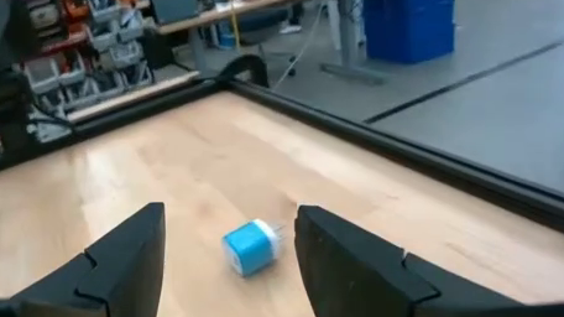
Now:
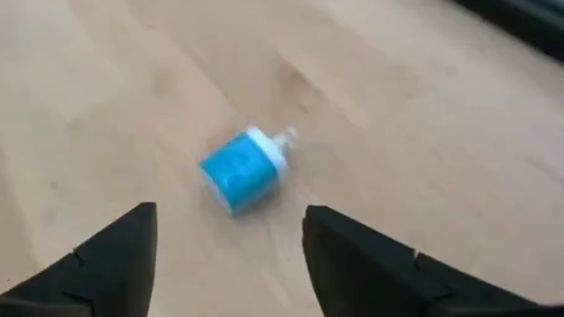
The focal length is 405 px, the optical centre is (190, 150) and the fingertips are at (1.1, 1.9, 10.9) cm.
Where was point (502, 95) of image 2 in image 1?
[427, 210]
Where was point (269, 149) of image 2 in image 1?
[266, 230]
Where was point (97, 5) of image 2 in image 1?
[167, 170]
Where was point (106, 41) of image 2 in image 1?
[171, 189]
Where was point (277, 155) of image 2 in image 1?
[272, 234]
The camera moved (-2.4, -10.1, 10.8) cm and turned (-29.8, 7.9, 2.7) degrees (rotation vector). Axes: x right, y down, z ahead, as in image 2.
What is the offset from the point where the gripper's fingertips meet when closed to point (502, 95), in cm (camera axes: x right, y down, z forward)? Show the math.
Same point in image 1: (427, 210)
Lens distortion: small
Without the rotation = (427, 210) rotated by (29.8, -7.9, -2.7) degrees = (367, -16)
Disparity in x = 367 − 502 = -135 px
Pixels from centre = 367 − 190 = 177 px
Depth = (focal length × move right − pixels from centre × move ahead) / disparity = (405 × (-2.4) − 177 × 10.8) / (-135) = (-972 − 1911.6) / (-135) = -2883.6 / (-135) = 21.4 cm
Right of the camera ≈ 16.7 cm
Down from the camera ≈ -2.9 cm
Offset = (right, down, depth) − fingertips = (16.7, -2.9, 21.4) − (1.1, 1.9, 10.9) = (15.6, -4.8, 10.5) cm
Between the fingers? no
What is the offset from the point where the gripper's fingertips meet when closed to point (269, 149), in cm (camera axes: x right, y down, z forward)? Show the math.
Same point in image 1: (266, 230)
Lens distortion: small
Without the rotation = (266, 230) rotated by (29.8, -7.9, -2.7) degrees = (208, 11)
Disparity in y = 11 − 149 = -138 px
Pixels from centre = 11 − 150 = -139 px
Depth = (focal length × move down − pixels from centre × move ahead) / disparity = (405 × (-10.1) − (-139) × 10.8) / (-138) = (-4090.5 − (-1501.2)) / (-138) = -2589.3 / (-138) = 18.8 cm
Right of the camera = (x − centre x) × depth / focal length = (269 − 190) × 18.8 / 405 = 3.7 cm
Down from the camera = (y − centre y) × depth / focal length = (149 − 150) × 18.8 / 405 = 0.0 cm
Offset = (right, down, depth) − fingertips = (3.7, 0.0, 18.8) − (1.1, 1.9, 10.9) = (2.6, -1.9, 7.9) cm
Between the fingers? no
